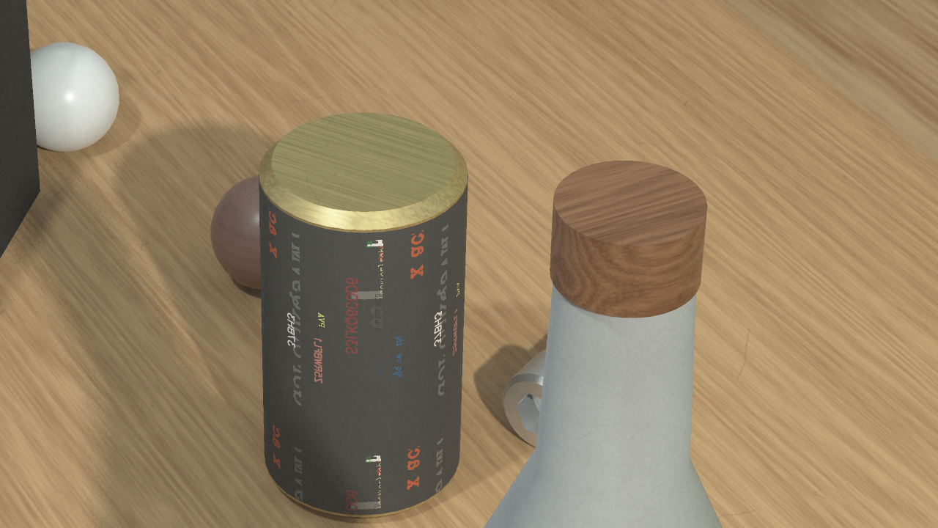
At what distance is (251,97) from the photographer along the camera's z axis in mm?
1155

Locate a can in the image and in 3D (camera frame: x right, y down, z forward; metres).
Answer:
(362,312), at (-0.033, 0.015, 0.885)

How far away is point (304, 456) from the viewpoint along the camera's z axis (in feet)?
3.033

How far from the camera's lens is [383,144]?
2.954ft

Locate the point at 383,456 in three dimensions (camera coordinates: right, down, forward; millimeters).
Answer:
(-28, 62, 919)

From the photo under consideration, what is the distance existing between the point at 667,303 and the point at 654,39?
0.662 m

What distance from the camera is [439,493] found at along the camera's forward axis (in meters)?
0.943

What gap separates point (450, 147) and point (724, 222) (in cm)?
21.6

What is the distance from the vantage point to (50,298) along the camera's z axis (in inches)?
40.80

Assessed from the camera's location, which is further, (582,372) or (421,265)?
(421,265)

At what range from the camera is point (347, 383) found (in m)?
0.901

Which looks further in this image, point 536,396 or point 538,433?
point 536,396

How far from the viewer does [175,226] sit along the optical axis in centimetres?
107.6

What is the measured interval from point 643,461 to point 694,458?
40.2cm

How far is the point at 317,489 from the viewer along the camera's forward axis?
929 mm

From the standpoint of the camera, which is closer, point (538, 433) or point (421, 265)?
point (538, 433)

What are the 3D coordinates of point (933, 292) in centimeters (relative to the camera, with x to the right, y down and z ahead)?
(17.3, 1.1, 105.3)

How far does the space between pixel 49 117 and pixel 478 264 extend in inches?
6.97
